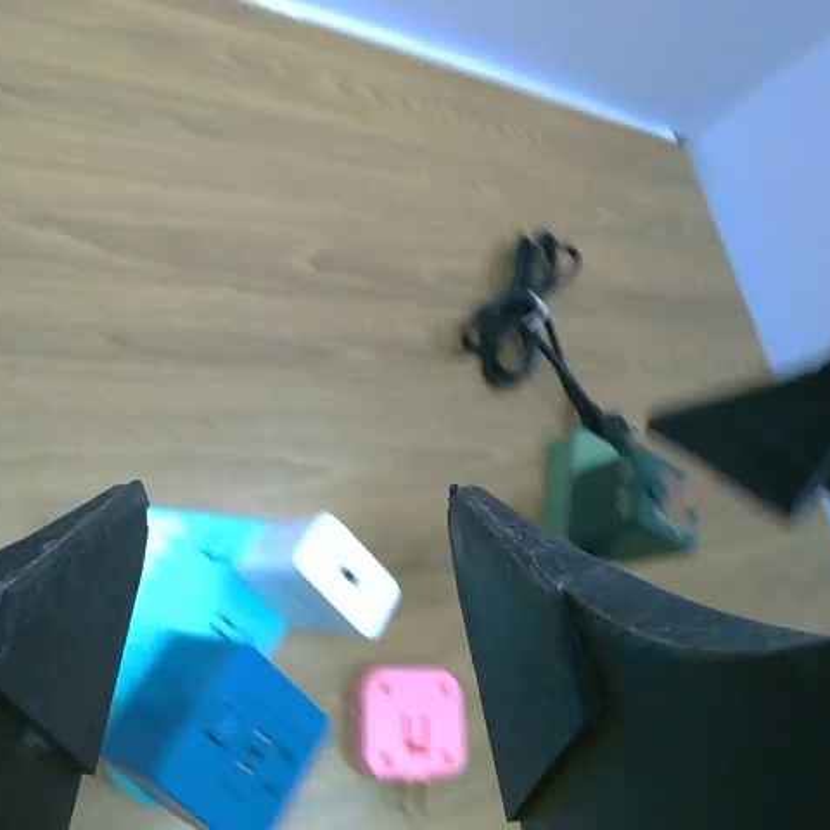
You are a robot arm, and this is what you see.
- Before I do anything, I need to know how wide the white charger is. Measure in mm. Roughly is fine. Return JSON.
- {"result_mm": 69}
- What distance is the pink plug from the camera at in mm? Roughly is fine. Return JSON.
- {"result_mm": 372}
- Give me the range from the camera to the green power strip. Measure in mm. Roughly is fine. Return JSON.
- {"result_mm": 415}
